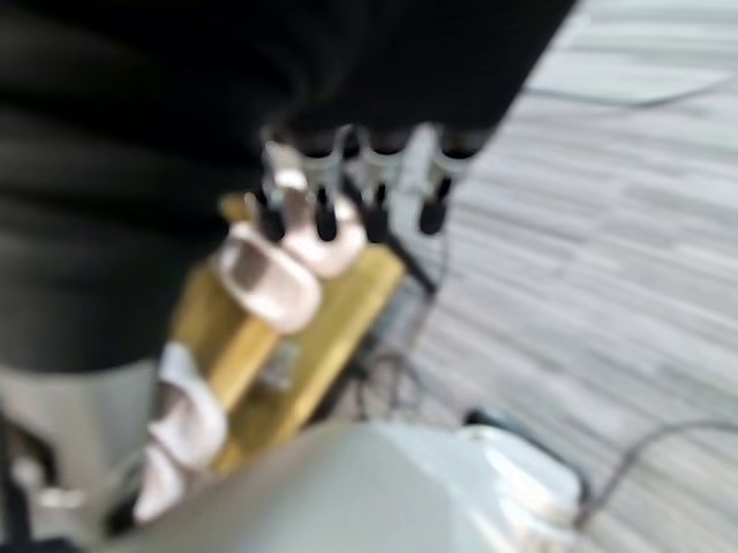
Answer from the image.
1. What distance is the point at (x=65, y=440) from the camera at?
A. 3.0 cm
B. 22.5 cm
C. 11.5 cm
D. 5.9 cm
C.
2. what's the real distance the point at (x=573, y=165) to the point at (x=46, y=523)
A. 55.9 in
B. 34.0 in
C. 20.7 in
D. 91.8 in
B.
